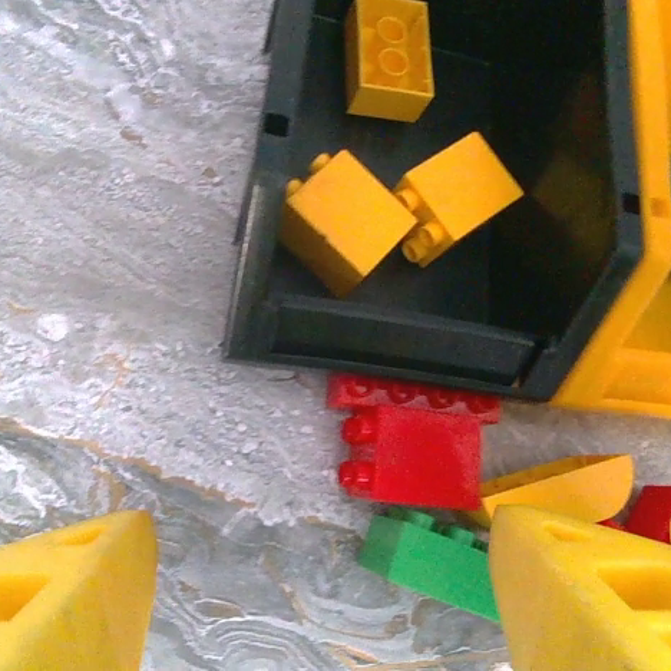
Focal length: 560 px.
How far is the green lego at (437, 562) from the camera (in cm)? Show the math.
True size ≈ 2.5 cm
Endpoints: (425, 595), (452, 526)
Size in the image = √((452 − 425)² + (595 − 526)²) = 74 px
Depth = focal length × true size / size in the image = 560 × 2.5 / 74 = 18.9 cm
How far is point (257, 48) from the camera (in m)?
0.249
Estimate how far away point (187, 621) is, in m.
0.189
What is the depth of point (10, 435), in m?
0.190
